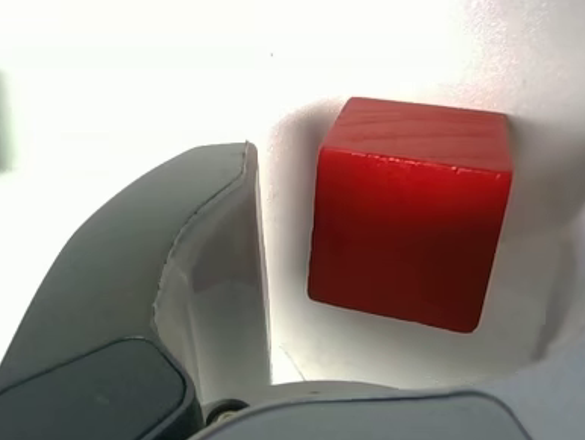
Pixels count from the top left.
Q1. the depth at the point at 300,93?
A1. 164 mm, roughly.

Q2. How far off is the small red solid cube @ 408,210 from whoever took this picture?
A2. It's roughly 128 mm from the lens.

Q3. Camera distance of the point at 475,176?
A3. About 121 mm.

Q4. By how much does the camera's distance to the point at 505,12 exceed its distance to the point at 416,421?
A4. The point at 505,12 is farther by 82 mm.

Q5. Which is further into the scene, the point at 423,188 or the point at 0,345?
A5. The more distant is the point at 0,345.

